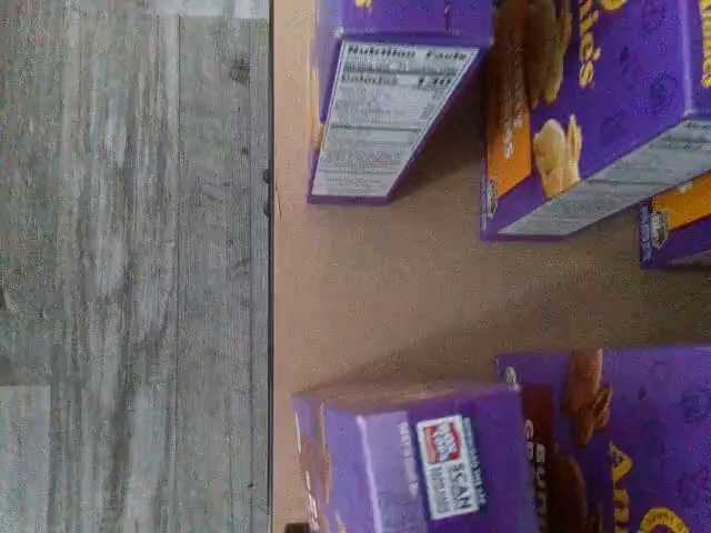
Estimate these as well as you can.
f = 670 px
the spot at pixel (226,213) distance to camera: 45 cm
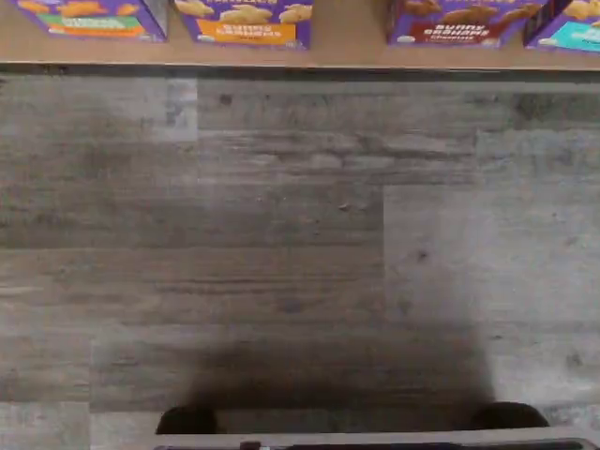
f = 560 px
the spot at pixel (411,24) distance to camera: 62 cm
